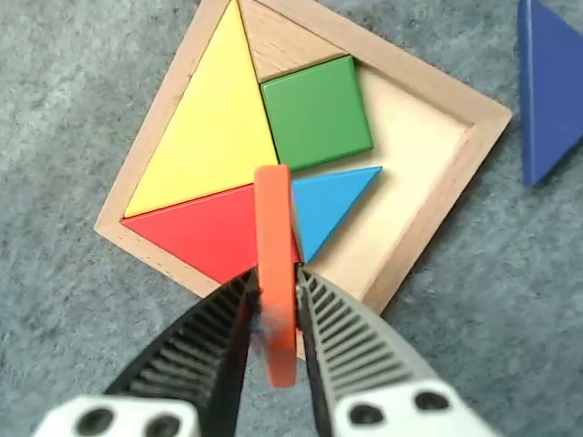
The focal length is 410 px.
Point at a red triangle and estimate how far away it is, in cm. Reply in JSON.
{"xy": [205, 237], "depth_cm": 16.6}
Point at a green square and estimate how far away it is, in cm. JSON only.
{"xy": [318, 111], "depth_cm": 15.3}
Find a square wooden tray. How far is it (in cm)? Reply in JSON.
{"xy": [474, 137], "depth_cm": 14.7}
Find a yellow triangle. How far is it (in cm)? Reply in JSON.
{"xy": [211, 127], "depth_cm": 16.0}
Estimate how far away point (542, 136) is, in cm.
14.1
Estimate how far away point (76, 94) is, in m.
0.175
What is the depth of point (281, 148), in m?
0.157
